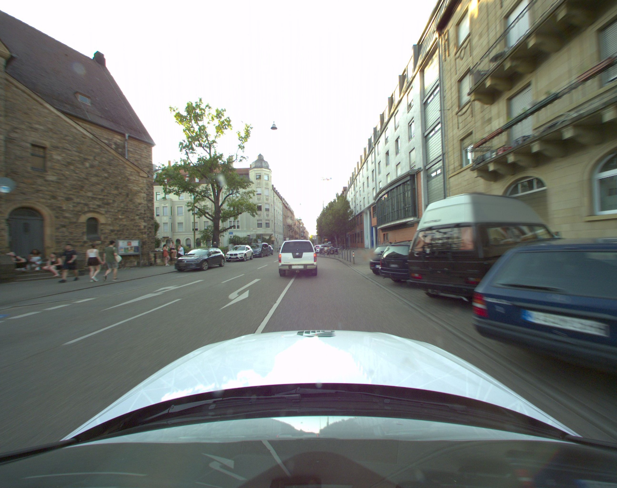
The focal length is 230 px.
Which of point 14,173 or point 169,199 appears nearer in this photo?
point 14,173

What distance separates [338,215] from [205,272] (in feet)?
108

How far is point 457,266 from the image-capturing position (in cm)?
483

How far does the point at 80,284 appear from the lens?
31.9ft

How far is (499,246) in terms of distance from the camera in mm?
4804

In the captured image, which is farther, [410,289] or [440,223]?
[410,289]

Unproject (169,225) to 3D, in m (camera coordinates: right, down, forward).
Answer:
(-32.13, -3.83, 51.72)

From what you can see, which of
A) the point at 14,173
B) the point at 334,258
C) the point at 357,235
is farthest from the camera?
the point at 357,235

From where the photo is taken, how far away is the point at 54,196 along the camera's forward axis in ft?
42.6

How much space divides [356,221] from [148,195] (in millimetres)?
34409

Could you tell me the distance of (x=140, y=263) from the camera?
16567mm

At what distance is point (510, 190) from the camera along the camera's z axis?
10514mm

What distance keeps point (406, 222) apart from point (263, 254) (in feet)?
57.4

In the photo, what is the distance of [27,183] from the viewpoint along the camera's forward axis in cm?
1211

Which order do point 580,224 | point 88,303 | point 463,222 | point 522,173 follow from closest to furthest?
point 463,222, point 88,303, point 580,224, point 522,173

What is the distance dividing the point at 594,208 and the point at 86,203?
23.9 metres

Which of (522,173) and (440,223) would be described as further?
(522,173)

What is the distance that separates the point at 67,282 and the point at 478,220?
612 inches

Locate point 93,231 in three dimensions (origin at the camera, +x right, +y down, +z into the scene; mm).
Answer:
(-14783, -780, 15589)

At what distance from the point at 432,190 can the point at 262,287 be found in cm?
1635

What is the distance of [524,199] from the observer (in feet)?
39.7

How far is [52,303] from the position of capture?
6820 mm

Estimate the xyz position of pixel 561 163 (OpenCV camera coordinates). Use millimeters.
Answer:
(8673, -2715, 8057)
